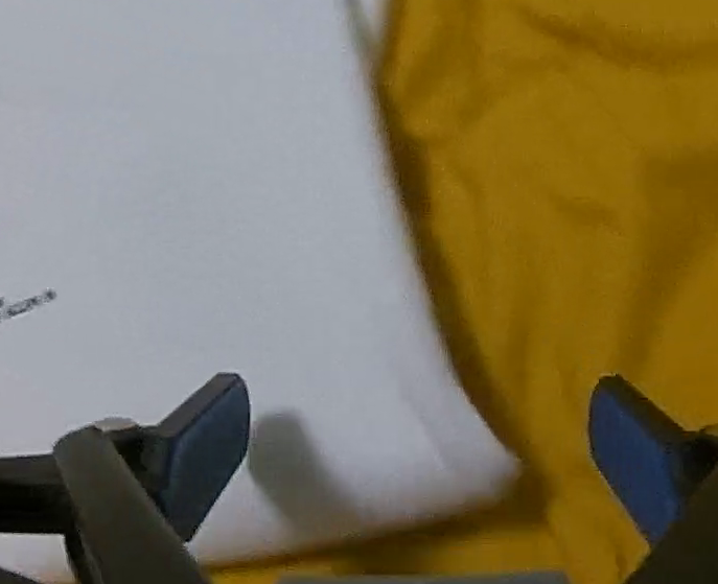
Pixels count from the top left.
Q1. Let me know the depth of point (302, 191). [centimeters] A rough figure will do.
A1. I'd estimate 22 centimeters.

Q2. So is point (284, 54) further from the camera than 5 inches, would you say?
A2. Yes

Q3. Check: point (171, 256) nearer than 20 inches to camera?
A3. Yes

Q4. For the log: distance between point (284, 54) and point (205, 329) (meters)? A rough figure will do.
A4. Roughly 0.10 meters in a straight line.

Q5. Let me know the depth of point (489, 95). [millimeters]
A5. About 222 millimeters.

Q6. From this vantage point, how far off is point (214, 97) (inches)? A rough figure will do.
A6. Roughly 10 inches.

